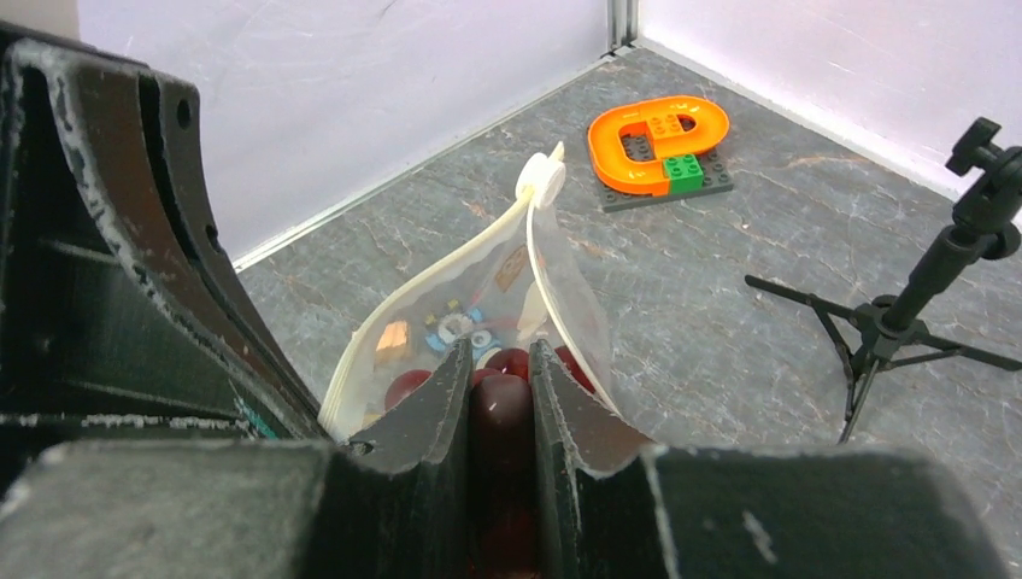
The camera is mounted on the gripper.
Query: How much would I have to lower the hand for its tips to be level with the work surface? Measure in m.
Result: I'd estimate 0.257 m.
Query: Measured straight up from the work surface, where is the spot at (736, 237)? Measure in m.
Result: It's 0.000 m up.
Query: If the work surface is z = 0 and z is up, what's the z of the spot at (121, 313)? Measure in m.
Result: Its height is 0.303 m.
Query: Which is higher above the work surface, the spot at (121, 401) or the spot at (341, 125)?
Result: The spot at (121, 401) is higher.
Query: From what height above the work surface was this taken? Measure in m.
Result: It's 0.385 m up.
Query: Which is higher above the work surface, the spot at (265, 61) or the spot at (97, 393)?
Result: The spot at (97, 393) is higher.
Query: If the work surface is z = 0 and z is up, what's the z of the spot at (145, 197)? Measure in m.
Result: It's 0.321 m up.
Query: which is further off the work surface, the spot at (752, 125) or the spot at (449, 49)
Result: It's the spot at (449, 49).
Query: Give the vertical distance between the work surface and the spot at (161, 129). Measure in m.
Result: Its height is 0.324 m.
